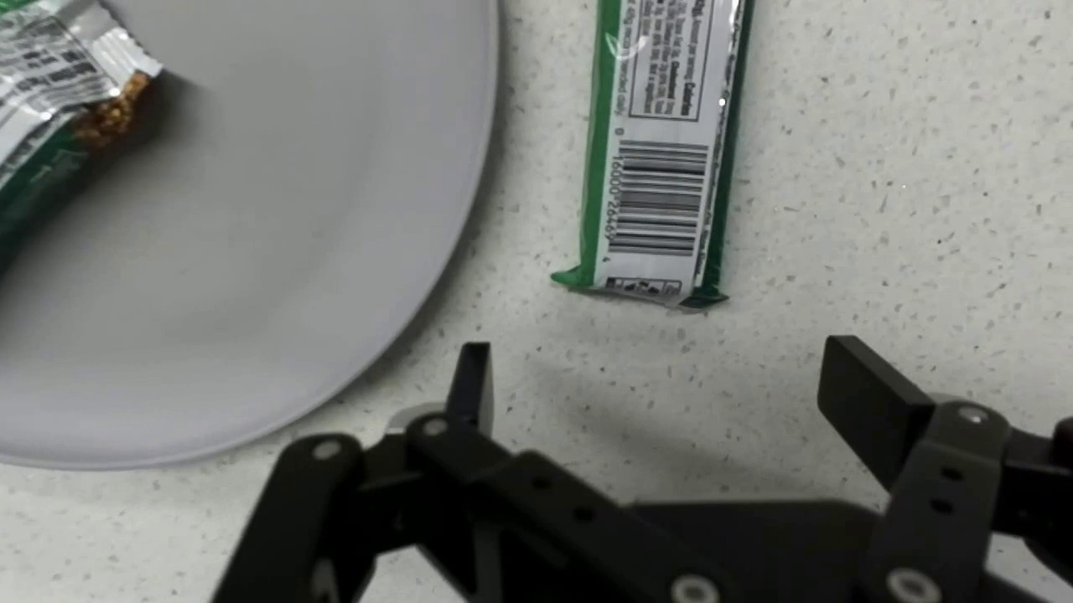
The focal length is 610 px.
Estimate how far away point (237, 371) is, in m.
0.203
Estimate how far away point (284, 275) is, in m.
0.197
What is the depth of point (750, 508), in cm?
9.2
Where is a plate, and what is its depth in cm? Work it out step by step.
Position in the image: (335, 218)
Opposite edges: (38, 234), (460, 234)
Apparent span = 460 - 38 = 422 px
Physical span ≈ 13.4 cm
Depth = focal length × physical span / apparent span = 610 × 13.4 / 422 = 19.4 cm
